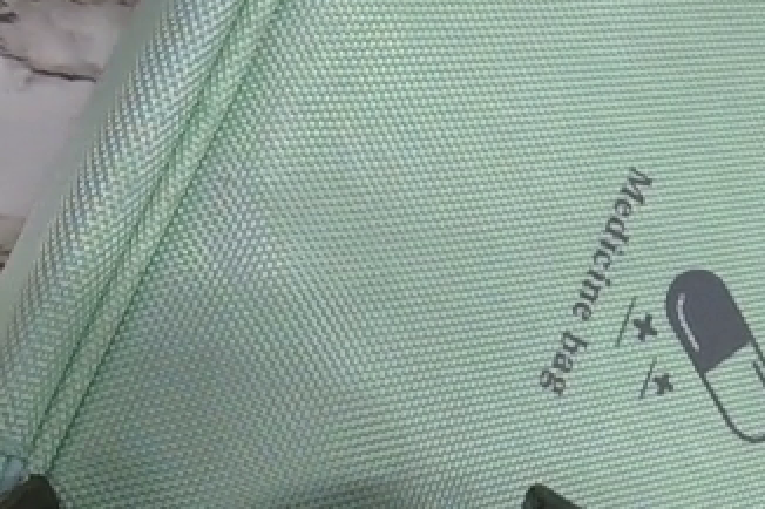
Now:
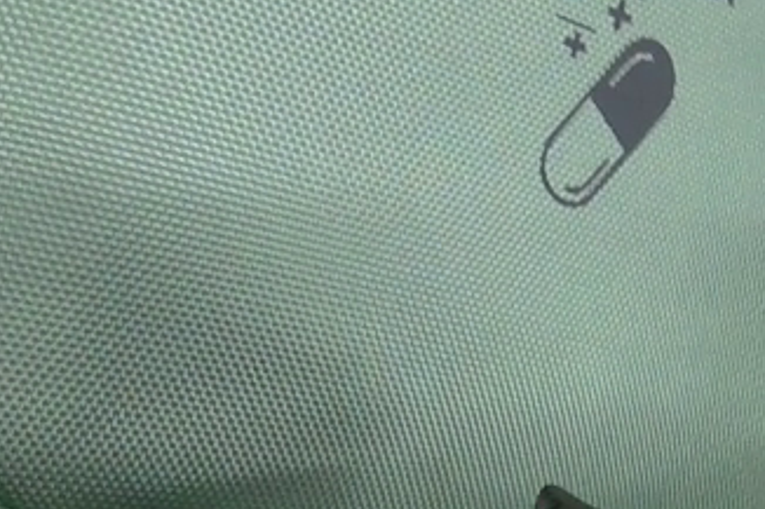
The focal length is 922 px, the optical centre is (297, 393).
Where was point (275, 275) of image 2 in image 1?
out of view
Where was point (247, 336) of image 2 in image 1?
out of view
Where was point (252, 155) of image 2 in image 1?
out of view
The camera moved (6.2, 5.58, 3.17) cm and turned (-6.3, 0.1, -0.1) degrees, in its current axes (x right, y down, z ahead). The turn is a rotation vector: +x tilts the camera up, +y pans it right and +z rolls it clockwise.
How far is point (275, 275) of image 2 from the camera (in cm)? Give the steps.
In image 1: out of view, so can't triangulate
Depth by eye ≈ 16.0 cm
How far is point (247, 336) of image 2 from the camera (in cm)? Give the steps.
In image 1: out of view, so can't triangulate
Depth by eye ≈ 15.9 cm
